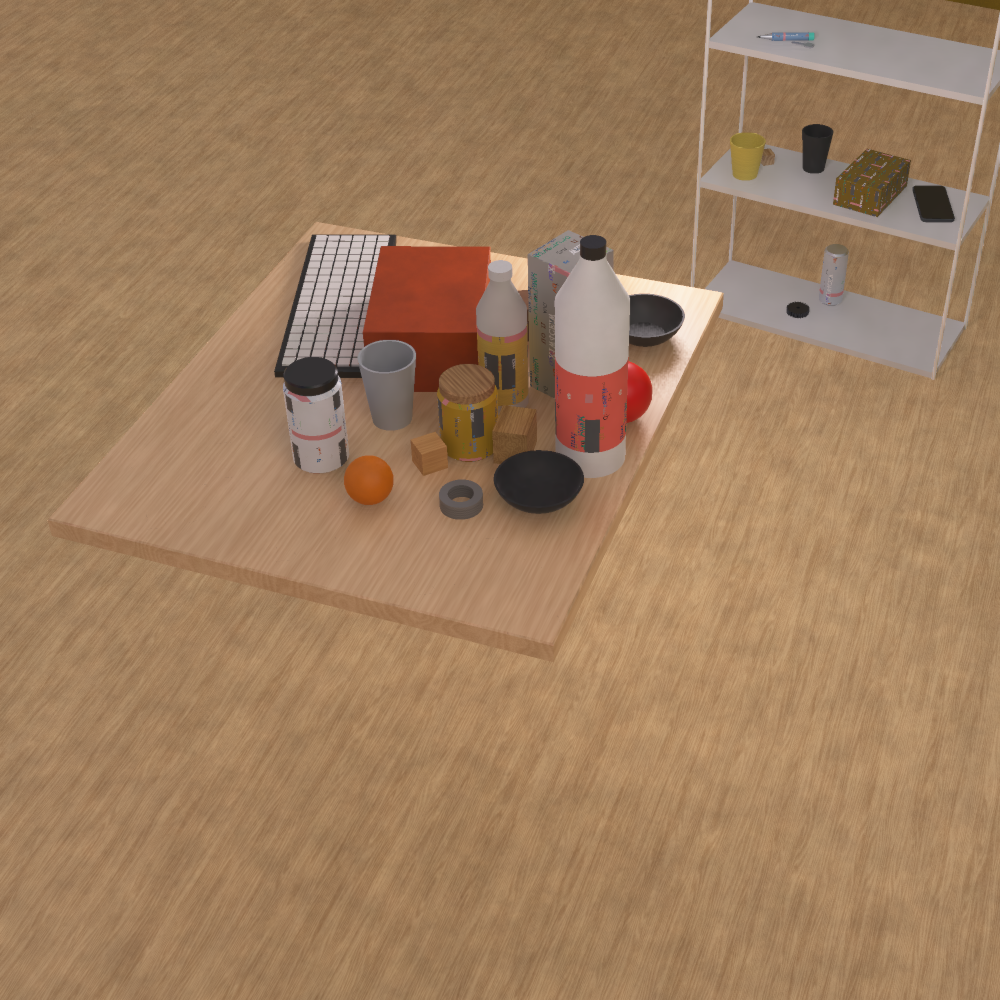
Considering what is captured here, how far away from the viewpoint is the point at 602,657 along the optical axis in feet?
8.89

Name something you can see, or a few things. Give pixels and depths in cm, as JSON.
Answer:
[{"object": "jar", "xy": [315, 415], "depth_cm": 188.0}, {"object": "bowl", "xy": [653, 319], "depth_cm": 217.7}]

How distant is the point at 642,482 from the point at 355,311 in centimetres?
103.1

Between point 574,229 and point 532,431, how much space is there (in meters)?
1.97

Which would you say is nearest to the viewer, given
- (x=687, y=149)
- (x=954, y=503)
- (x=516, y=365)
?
(x=516, y=365)

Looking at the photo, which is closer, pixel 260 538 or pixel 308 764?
pixel 260 538

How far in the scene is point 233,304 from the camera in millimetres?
3608

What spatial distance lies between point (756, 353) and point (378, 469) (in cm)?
171.8

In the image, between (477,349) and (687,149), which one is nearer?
(477,349)

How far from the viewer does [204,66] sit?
4603mm

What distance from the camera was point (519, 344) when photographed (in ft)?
6.45

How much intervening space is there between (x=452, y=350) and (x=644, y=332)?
11.72 inches

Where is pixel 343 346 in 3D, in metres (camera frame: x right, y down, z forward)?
(-0.215, -0.211, 2.130)

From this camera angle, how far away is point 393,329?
6.615ft

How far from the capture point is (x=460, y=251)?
2.16 meters

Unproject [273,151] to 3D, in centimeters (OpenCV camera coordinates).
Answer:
(-61.1, -94.1, 418.1)

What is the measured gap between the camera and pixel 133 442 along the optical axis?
200.6 centimetres

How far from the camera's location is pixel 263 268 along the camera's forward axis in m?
3.73
